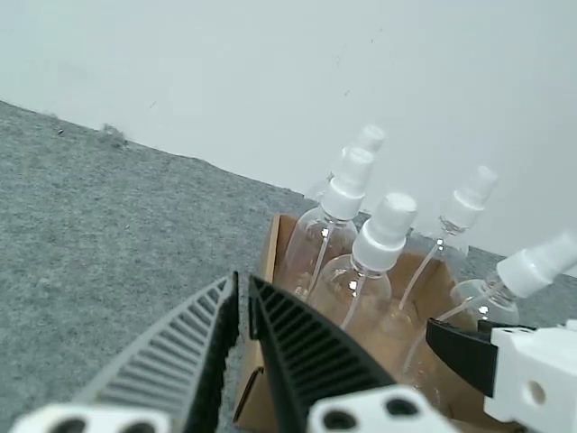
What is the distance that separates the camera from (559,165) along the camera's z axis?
43.5cm

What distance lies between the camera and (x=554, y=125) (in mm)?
414

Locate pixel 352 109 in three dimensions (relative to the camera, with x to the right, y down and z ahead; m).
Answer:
(0.070, -0.121, 0.439)

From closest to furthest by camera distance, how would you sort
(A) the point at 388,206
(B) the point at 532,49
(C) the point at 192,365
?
(C) the point at 192,365
(A) the point at 388,206
(B) the point at 532,49

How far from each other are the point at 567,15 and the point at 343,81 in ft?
0.674

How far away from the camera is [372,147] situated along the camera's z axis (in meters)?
0.456

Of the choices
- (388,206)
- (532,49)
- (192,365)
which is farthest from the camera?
(532,49)

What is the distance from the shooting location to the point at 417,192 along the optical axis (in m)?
0.479

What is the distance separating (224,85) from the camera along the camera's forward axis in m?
0.449

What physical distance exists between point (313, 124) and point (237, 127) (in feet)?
0.290

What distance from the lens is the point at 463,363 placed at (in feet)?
0.720

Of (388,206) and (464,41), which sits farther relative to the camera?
(464,41)

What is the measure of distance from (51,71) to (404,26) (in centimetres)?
39.2

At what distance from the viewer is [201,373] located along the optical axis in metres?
0.087

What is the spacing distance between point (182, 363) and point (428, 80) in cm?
40.0

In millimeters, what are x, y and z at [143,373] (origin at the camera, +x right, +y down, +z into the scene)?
(-30, 32, 87)

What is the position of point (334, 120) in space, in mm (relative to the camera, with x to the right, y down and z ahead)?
(52, -112, 450)

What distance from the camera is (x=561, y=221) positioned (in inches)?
18.45

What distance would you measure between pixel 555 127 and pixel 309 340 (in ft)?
1.421

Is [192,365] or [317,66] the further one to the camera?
[317,66]

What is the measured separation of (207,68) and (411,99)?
0.219 metres

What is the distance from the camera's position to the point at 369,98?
1.412ft
